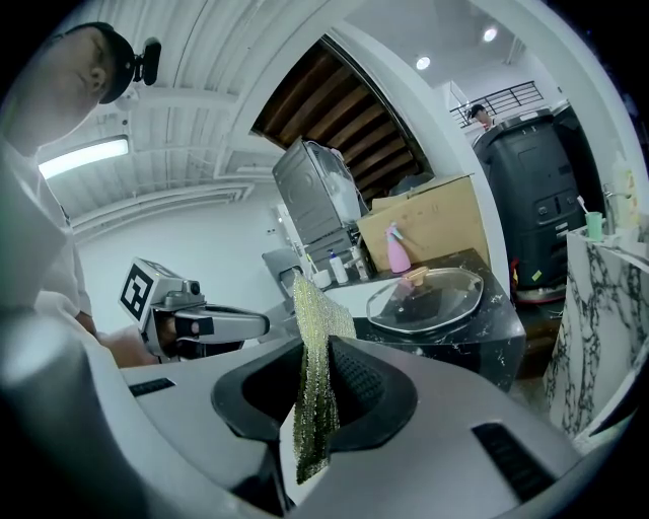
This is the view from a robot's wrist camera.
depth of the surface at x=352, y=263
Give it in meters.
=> 0.689 meters or so.
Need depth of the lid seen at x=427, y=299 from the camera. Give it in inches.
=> 12.6 inches, roughly.
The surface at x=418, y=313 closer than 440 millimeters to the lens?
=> yes
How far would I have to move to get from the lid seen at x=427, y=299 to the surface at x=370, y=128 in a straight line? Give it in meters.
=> roughly 2.118 meters
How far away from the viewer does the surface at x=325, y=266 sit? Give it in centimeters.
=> Roughly 133.9 centimeters.
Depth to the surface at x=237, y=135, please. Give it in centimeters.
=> Maybe 131.3 centimeters.
